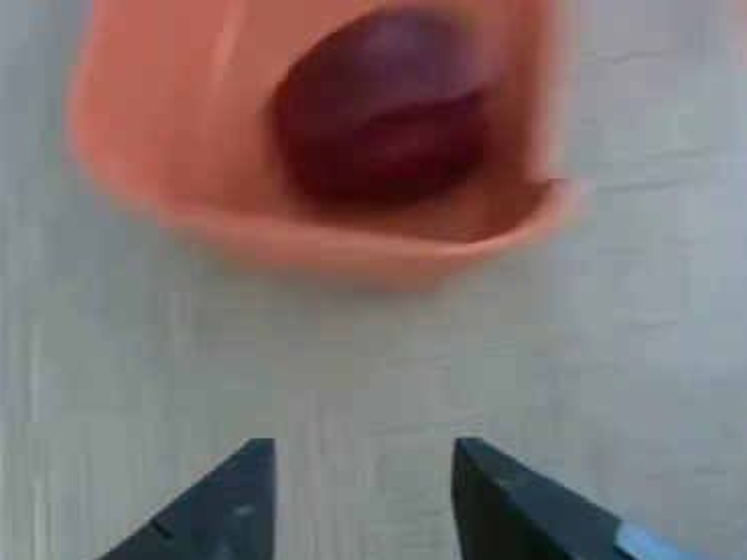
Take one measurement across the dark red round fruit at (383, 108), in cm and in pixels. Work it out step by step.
True span ~ 7.2 cm
Endpoints: (270, 108), (484, 108)
Span in pixels = 484 - 270 = 214 px
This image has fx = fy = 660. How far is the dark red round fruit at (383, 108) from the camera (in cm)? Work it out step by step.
Distance from the camera = focal length * true span / span in pixels = 660 * 7.2 / 214 = 22.2 cm
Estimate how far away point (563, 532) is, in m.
0.074
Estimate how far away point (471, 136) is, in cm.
22.4
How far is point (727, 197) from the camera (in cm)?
24.1
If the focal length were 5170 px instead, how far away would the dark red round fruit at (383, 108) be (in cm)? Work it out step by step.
Distance from the camera = focal length * true span / span in pixels = 5170 * 7.2 / 214 = 173.9 cm
